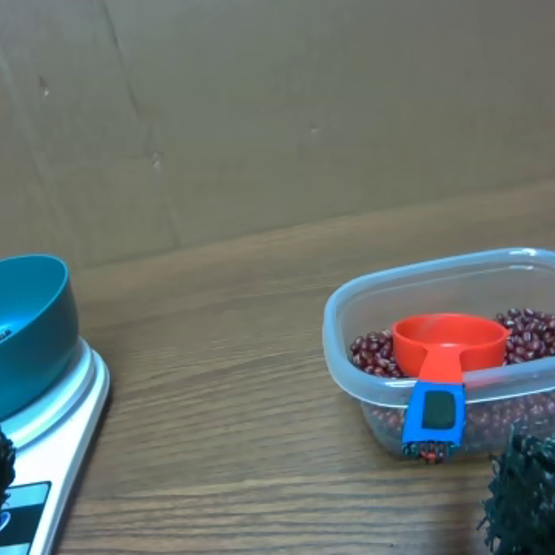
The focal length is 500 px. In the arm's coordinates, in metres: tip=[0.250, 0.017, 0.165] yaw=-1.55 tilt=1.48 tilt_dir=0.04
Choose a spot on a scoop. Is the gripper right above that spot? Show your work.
Scoop: pixel (452, 355)
Spot straight below the gripper: below the image
Gap right in the image ≈ 0.079 m
Gap up in the image ≈ 0.140 m
Image right, in the arm's axes = (cos(yaw), sin(yaw)) = (cos(-1.55), sin(-1.55)) = (0.021, -1.000)
Image up, in the arm's axes = (-sin(yaw), cos(yaw)) = (1.000, 0.021)
Move = gap right × image right + gap up × image up = 0.079 × (0.021, -1.000) + 0.140 × (1.000, 0.021) = (0.142, -0.076) m
Target = tip + move = (0.250, 0.017) + (0.142, -0.076) = (0.392, -0.059) m
Distance to move = √(0.142² + (-0.076)²) = 0.161 m
Lined up (within 0.02 m)? 0.161 ≥ 0.02, so no
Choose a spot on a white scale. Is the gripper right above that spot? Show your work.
White scale: pixel (48, 430)
Spot straight below the gripper: below the image
Gap right in the image ≈ -0.185 m
Gap up in the image ≈ 0.184 m
Image right, in the arm's axes = (cos(yaw), sin(yaw)) = (cos(-1.55), sin(-1.55)) = (0.021, -1.000)
Image up, in the arm's axes = (-sin(yaw), cos(yaw)) = (1.000, 0.021)
Move = gap right × image right + gap up × image up = -0.185 × (0.021, -1.000) + 0.184 × (1.000, 0.021) = (0.180, 0.189) m
Target = tip + move = (0.250, 0.017) + (0.180, 0.189) = (0.430, 0.206) m
Distance to move = √(0.180² + 0.189²) = 0.261 m
Lined up (within 0.02 m)? 0.261 ≥ 0.02, so no
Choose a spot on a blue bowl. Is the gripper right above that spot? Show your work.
Blue bowl: pixel (6, 295)
Spot straight below the gripper: below the image
Gap right in the image ≈ -0.255 m
Gap up in the image ≈ 0.312 m
Image right, in the arm's axes = (cos(yaw), sin(yaw)) = (cos(-1.55), sin(-1.55)) = (0.021, -1.000)
Image up, in the arm's axes = (-sin(yaw), cos(yaw)) = (1.000, 0.021)
Move = gap right × image right + gap up × image up = -0.255 × (0.021, -1.000) + 0.312 × (1.000, 0.021) = (0.307, 0.262) m
Target = tip + move = (0.250, 0.017) + (0.307, 0.262) = (0.557, 0.279) m
Distance to move = √(0.307² + 0.262²) = 0.404 m
Lined up (within 0.02 m)? 0.404 ≥ 0.02, so no
